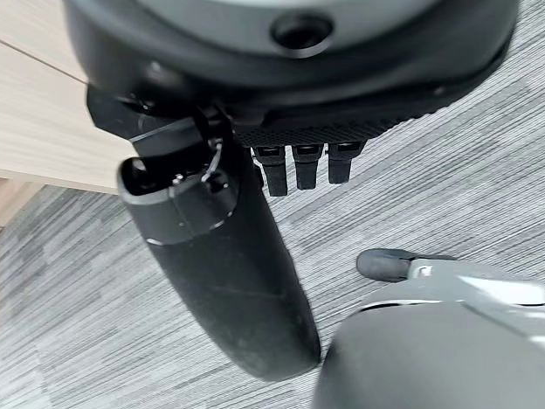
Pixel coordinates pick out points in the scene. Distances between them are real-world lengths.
how far apart point 465,387 and point 403,135
Roughly is fine. -> 555 mm
Could you estimate how far point 49,281 is from the camera? Roughly is fine. -> 979 mm
How much distance separates the camera from point 403,135? Roughly is fine. -> 569 mm
Which of point 471,131 and point 142,321 is the camera farther from? -> point 142,321
